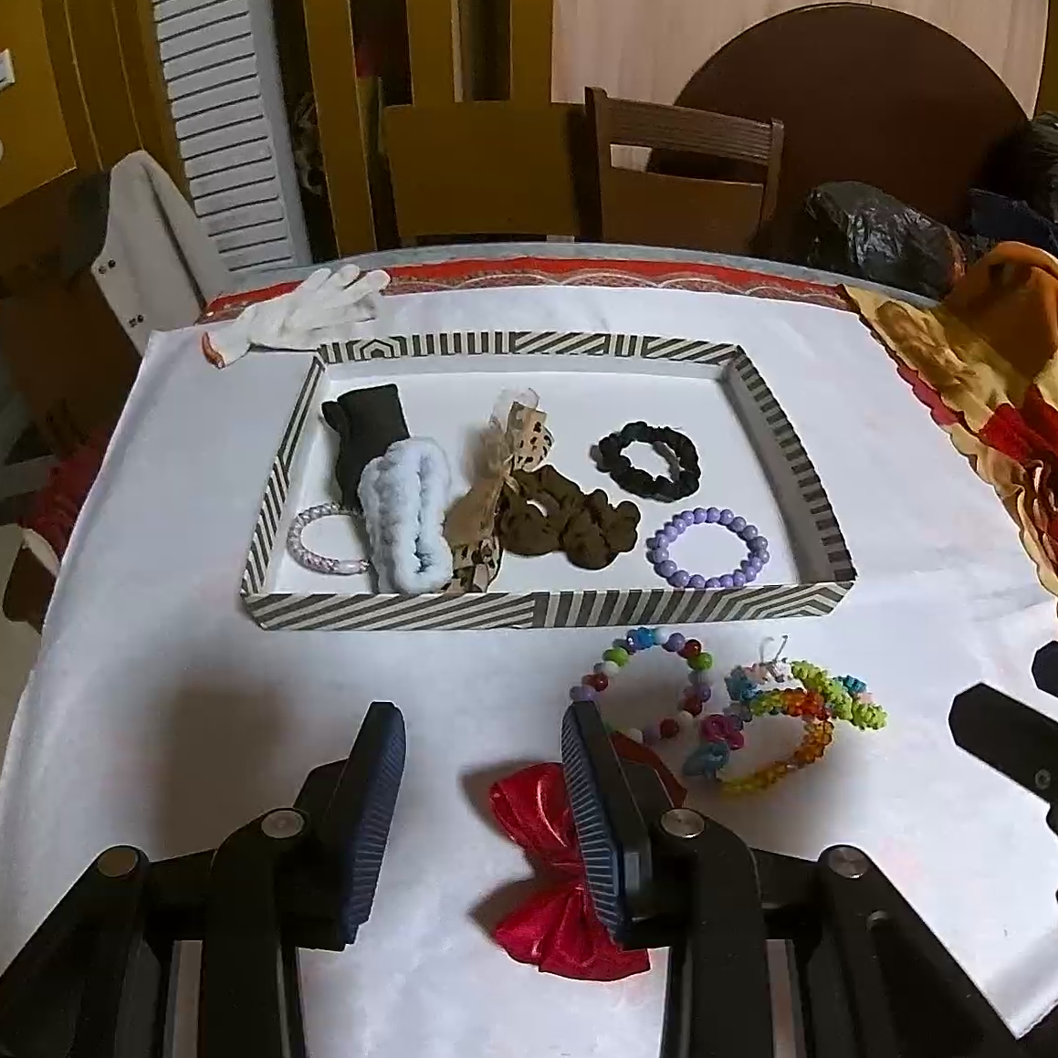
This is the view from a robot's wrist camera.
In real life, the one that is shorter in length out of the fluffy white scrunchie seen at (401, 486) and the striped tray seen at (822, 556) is the fluffy white scrunchie.
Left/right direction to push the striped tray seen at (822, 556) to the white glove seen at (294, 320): left.
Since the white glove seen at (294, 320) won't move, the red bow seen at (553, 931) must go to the left in the image to meet it.
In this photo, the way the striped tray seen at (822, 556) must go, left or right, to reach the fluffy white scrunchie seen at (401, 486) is left.
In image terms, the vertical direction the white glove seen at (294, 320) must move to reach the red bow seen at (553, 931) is down.
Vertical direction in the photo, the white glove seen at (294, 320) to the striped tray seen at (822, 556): down.
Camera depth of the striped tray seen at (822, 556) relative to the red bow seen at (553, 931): farther.
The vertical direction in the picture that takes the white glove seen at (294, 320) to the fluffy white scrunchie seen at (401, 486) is down.
